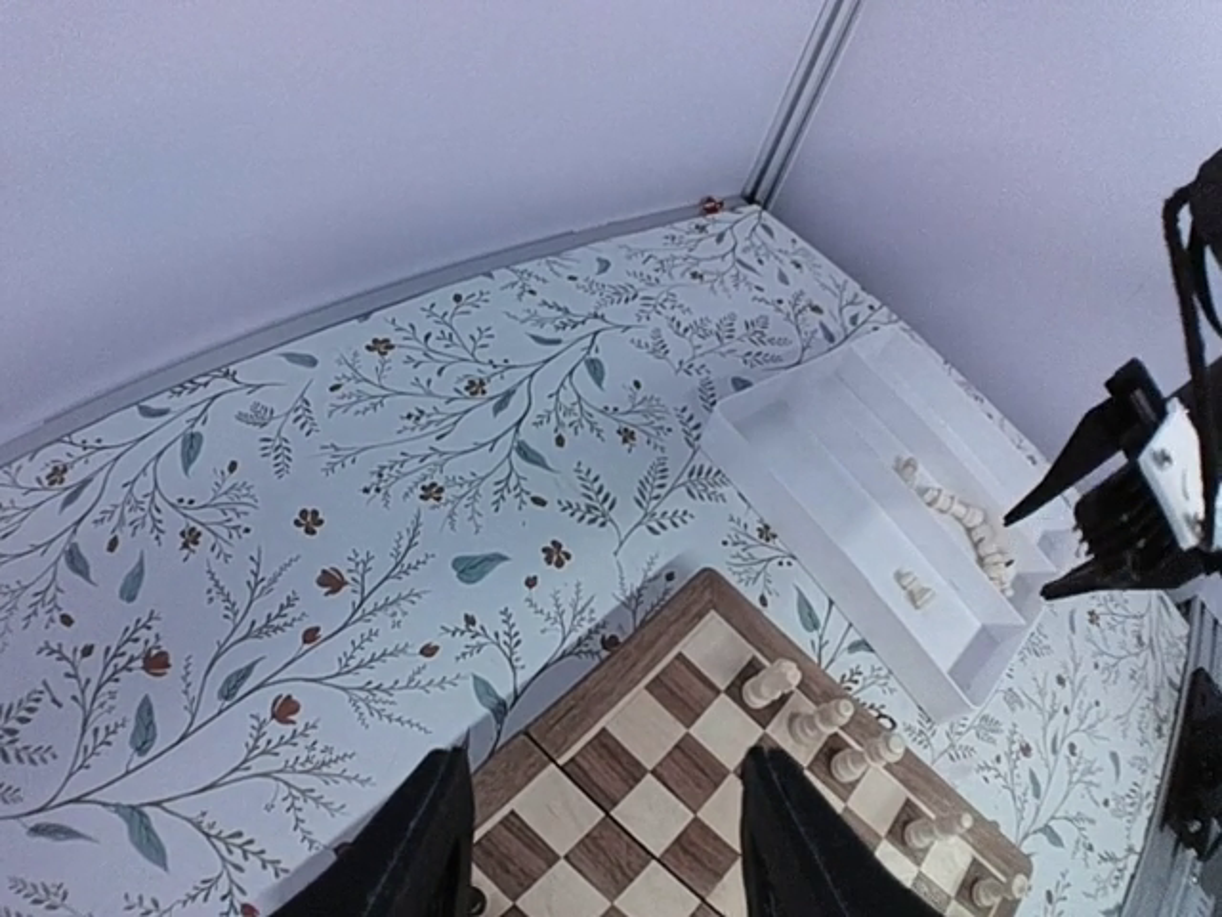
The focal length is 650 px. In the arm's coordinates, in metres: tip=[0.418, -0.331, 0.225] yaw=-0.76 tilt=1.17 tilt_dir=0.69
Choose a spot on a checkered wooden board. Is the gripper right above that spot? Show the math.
Checkered wooden board: pixel (634, 793)
Spot straight below the gripper: (487, 857)
Gap right in the image ≈ 0.065 m
Gap up in the image ≈ 0.033 m
Image right, in the arm's axes = (cos(yaw), sin(yaw)) = (cos(-0.76), sin(-0.76)) = (0.725, -0.689)
Image up, in the arm's axes = (-sin(yaw), cos(yaw)) = (0.689, 0.725)
Move = gap right × image right + gap up × image up = 0.065 × (0.725, -0.689) + 0.033 × (0.689, 0.725) = (0.070, -0.021) m
Target = tip + move = (0.418, -0.331) + (0.070, -0.021) = (0.488, -0.352) m
Length of the move = √(0.070² + (-0.021)²) = 0.073 m
Lined up (within 0.02 m)? 0.073 ≥ 0.02, so no
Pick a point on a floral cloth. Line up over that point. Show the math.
Floral cloth: pixel (337, 558)
Spot straight below the gripper: (487, 857)
Gap right in the image ≈ -0.092 m
Gap up in the image ≈ 0.147 m
Image right, in the arm's axes = (cos(yaw), sin(yaw)) = (cos(-0.76), sin(-0.76)) = (0.725, -0.689)
Image up, in the arm's axes = (-sin(yaw), cos(yaw)) = (0.689, 0.725)
Move = gap right × image right + gap up × image up = -0.092 × (0.725, -0.689) + 0.147 × (0.689, 0.725) = (0.035, 0.170) m
Target = tip + move = (0.418, -0.331) + (0.035, 0.170) = (0.453, -0.161) m
Length of the move = √(0.035² + 0.170²) = 0.174 m
Lined up to begin with (within 0.02 m)? 0.174 ≥ 0.02, so no
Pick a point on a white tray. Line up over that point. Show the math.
White tray: pixel (812, 440)
Spot straight below the gripper: (487, 857)
Gap right in the image ≈ 0.221 m
Gap up in the image ≈ 0.296 m
Image right, in the arm's axes = (cos(yaw), sin(yaw)) = (cos(-0.76), sin(-0.76)) = (0.725, -0.689)
Image up, in the arm's axes = (-sin(yaw), cos(yaw)) = (0.689, 0.725)
Move = gap right × image right + gap up × image up = 0.221 × (0.725, -0.689) + 0.296 × (0.689, 0.725) = (0.364, 0.062) m
Target = tip + move = (0.418, -0.331) + (0.364, 0.062) = (0.782, -0.269) m
Length of the move = √(0.364² + 0.062²) = 0.369 m
Lined up to begin with (within 0.02 m)? 0.369 ≥ 0.02, so no
